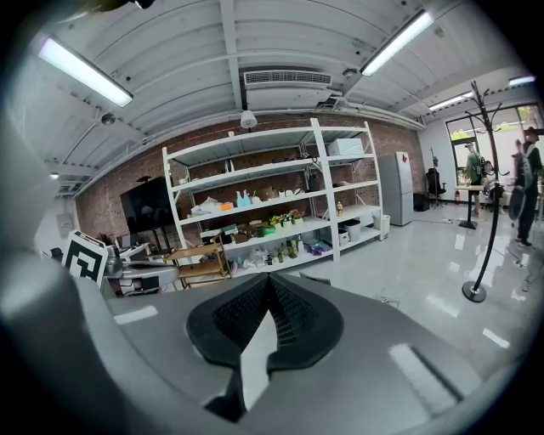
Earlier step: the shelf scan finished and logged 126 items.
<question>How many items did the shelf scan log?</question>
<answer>The shelf scan logged 126 items.</answer>
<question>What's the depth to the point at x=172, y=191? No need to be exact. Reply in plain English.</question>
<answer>4 ft from the camera.</answer>
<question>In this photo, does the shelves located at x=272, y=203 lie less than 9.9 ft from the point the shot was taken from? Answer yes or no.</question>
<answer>Yes</answer>
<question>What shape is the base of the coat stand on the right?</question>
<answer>The base of the coat stand is round.</answer>
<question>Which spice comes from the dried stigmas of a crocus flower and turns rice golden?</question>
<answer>Saffron</answer>
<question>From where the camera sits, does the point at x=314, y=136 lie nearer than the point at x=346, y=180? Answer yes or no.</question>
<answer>Yes</answer>
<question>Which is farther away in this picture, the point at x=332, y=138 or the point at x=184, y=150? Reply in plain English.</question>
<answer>The more distant is the point at x=332, y=138.</answer>
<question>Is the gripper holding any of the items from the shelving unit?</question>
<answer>No, the gripper isn't holding any of the items from the shelving unit.</answer>
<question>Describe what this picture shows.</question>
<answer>A wide-angle view from a gripper shows a bright indoor room with a white shelving unit full of assorted items against a brick wall, a dark screen to the left, a fridge and a coat stand to the right, and people near a window.</answer>
